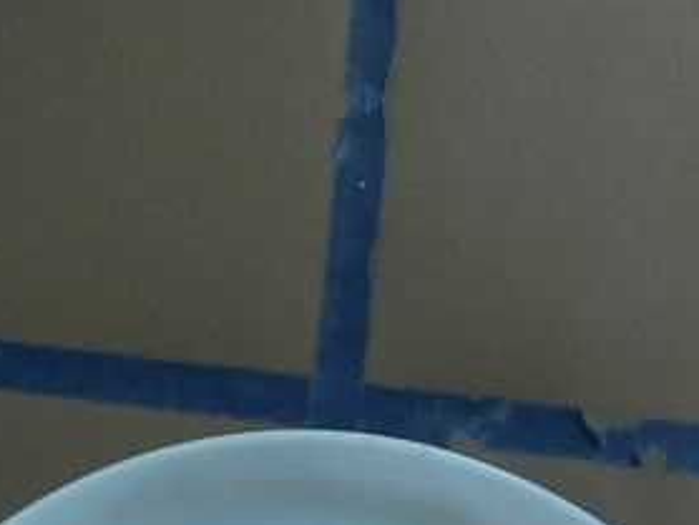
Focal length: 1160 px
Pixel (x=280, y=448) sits 8.1 in from the camera.
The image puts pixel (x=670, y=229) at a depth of 8.9 in.
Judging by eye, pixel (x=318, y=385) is 8.7 in from the camera.
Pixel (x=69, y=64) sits 8.8 in from the camera.
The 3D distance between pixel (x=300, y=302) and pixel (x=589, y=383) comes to 2.2 in.
